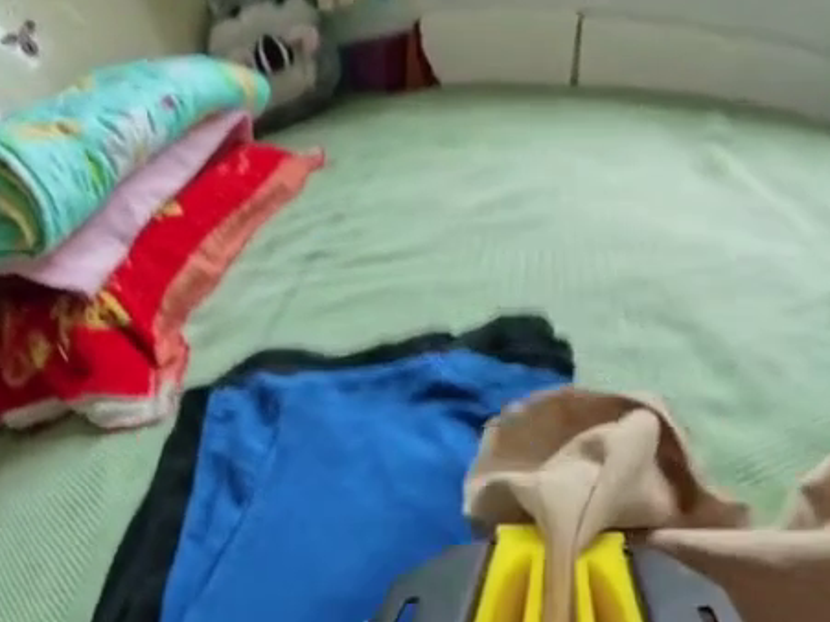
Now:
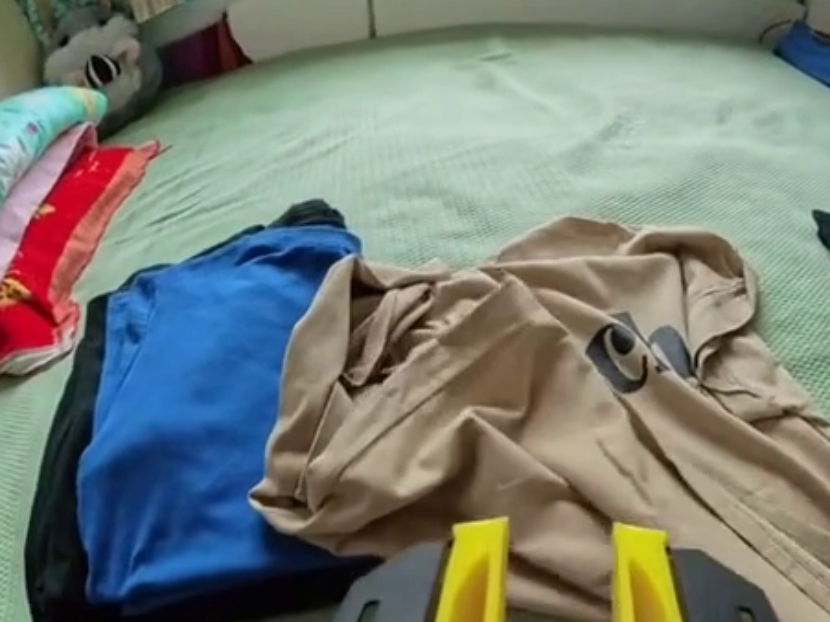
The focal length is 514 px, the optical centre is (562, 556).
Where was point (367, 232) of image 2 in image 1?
[594, 372]
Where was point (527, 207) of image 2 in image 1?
[796, 376]
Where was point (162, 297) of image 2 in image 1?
[291, 429]
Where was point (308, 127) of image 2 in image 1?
[505, 180]
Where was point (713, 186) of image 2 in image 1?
out of view
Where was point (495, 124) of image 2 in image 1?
[737, 231]
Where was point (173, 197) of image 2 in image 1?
[330, 230]
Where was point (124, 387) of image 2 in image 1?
[210, 587]
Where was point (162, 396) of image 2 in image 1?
out of view
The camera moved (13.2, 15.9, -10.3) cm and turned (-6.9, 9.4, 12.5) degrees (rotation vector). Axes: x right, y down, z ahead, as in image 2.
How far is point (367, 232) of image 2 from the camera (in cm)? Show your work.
In image 1: (594, 372)
Lens distortion: too large to triangulate
Estimated depth ~ 46.7 cm
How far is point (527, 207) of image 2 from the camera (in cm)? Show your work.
In image 1: (796, 376)
Lens distortion: too large to triangulate
Estimated depth ~ 49.9 cm
